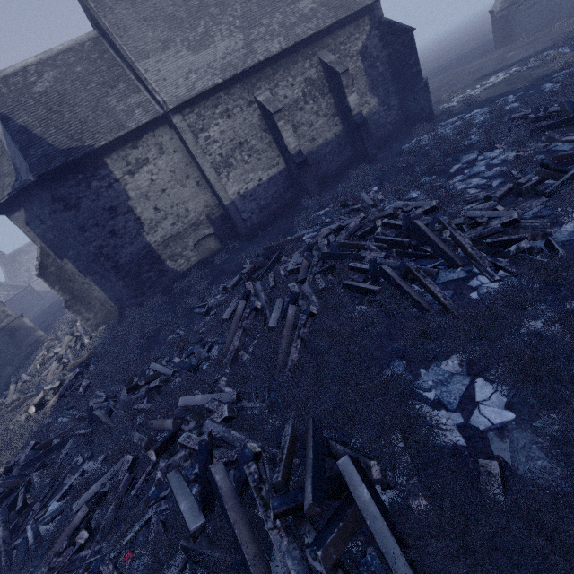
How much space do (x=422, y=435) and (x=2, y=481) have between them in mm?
9808

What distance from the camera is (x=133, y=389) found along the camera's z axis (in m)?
8.19

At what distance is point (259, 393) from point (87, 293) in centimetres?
1389

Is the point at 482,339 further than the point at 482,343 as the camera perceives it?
Yes

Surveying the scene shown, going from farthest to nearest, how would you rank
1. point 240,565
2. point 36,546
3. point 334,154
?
point 334,154, point 36,546, point 240,565

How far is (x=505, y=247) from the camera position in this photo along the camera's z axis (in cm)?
590

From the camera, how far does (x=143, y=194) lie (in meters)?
13.6

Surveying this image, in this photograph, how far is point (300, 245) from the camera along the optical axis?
35.2 feet

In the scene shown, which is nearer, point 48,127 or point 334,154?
point 48,127

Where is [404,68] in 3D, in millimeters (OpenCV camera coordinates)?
(6845, -12674, 16656)

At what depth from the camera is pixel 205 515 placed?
4.32 m

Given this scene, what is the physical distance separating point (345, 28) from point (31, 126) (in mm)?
15881

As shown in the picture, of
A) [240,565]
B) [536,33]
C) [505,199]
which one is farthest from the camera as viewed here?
[536,33]

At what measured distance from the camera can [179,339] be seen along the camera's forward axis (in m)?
9.23

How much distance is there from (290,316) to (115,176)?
11471mm

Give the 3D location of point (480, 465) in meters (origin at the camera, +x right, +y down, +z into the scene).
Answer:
(2.26, 2.08, 3.35)

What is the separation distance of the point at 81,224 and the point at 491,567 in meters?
16.0

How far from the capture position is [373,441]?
3922 mm

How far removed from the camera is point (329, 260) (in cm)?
885

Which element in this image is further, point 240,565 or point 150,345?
point 150,345

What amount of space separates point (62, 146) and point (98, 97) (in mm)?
2916

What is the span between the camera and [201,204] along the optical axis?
15.0 meters

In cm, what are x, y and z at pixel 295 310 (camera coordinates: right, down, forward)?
(21, 58, 698)
